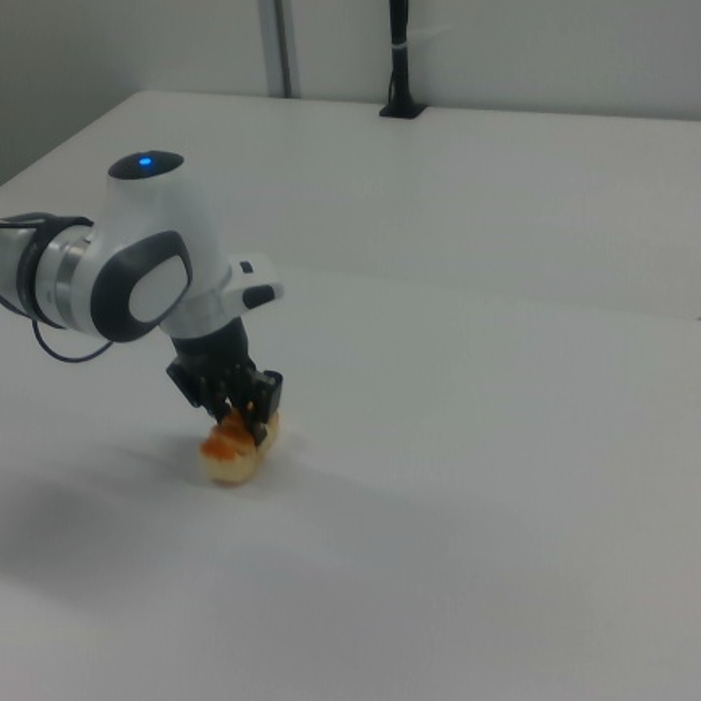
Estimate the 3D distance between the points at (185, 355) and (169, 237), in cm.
16.2
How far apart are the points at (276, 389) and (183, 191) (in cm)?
24.6
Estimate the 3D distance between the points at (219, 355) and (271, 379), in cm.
6.4
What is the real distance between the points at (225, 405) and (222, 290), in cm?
19.6
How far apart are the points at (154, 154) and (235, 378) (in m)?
0.254
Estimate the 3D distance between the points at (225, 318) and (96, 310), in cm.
16.3
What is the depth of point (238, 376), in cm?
100.6
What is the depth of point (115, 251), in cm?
83.3
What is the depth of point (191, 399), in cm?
107.6
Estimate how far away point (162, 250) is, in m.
0.852
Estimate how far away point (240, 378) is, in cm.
100.7
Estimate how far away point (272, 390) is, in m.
1.000
